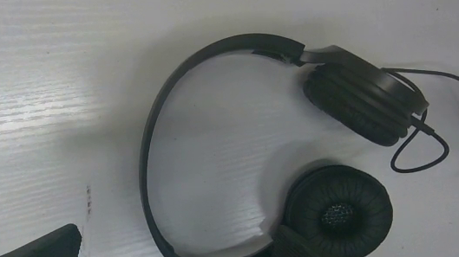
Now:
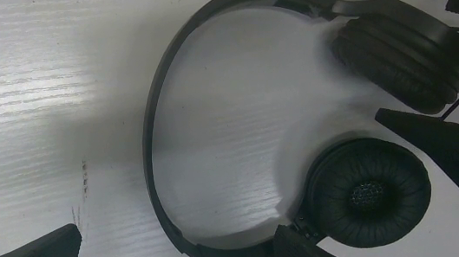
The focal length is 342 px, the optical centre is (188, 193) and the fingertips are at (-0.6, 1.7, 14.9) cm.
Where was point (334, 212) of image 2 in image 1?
[309, 230]
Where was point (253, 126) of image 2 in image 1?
[239, 154]
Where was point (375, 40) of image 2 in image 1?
[335, 85]
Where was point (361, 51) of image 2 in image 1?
[324, 94]
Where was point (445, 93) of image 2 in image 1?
[395, 130]
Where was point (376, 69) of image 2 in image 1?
[337, 109]
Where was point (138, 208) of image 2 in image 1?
[136, 227]
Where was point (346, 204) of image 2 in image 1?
[319, 223]
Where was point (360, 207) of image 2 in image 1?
[332, 226]
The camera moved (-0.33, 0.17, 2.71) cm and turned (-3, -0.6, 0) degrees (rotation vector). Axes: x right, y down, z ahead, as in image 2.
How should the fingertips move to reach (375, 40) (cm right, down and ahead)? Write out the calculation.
In image 1: (335, 85)
Lens distortion: small
Without the rotation = (335, 85) rotated by (3, 0.6, 0) degrees = (342, 64)
Parallax in x = 342 - 375 = -33 px
Pixels from centre = 342 - 188 = 154 px
Depth = (focal length · move right - pixels from centre · move ahead) / parallax = (342 · (-0.33) - 154 · 2.71) / (-33) = (-112.86 - 417.34) / (-33) = -530.2 / (-33) = 16.1 cm
Right of the camera = (x - centre x) · depth / focal length = (375 - 188) · 16.1 / 342 = 8.8 cm
Down from the camera = (y - centre y) · depth / focal length = (40 - 193) · 16.1 / 342 = -7.2 cm
Offset = (right, down, depth) - fingertips = (8.8, -7.2, 16.1) - (-0.6, 1.7, 14.9) = (9.4, -8.9, 1.2) cm
Between the fingers? no
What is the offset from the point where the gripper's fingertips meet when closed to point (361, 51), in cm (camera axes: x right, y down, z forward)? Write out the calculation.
In image 1: (324, 94)
Lens distortion: small
Without the rotation = (324, 94) rotated by (3, 0.6, 0) degrees = (331, 74)
Parallax in x = 331 - 361 = -30 px
Pixels from centre = 331 - 188 = 143 px
Depth = (focal length · move right - pixels from centre · move ahead) / parallax = (342 · (-0.33) - 143 · 2.71) / (-30) = (-112.86 - 387.53) / (-30) = -500.39 / (-30) = 16.7 cm
Right of the camera ≈ 8.6 cm
Down from the camera ≈ -7.0 cm
Offset = (right, down, depth) - fingertips = (8.6, -7.0, 16.7) - (-0.6, 1.7, 14.9) = (9.2, -8.7, 1.8) cm
Between the fingers? no
